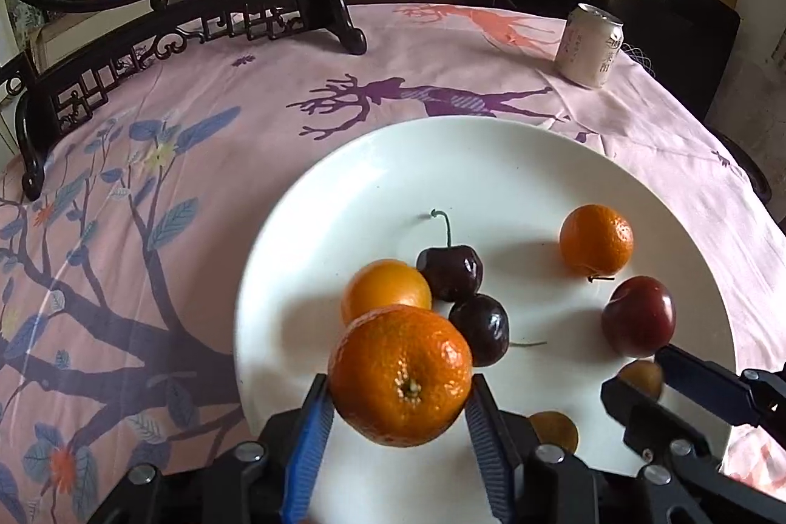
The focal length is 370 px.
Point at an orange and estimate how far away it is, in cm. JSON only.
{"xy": [399, 371], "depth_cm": 10.1}
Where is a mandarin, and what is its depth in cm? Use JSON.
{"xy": [595, 234], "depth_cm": 16.5}
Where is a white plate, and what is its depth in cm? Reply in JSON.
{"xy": [409, 513], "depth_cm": 12.4}
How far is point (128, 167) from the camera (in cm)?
23.1
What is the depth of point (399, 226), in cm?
19.9
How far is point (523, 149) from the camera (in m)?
0.218
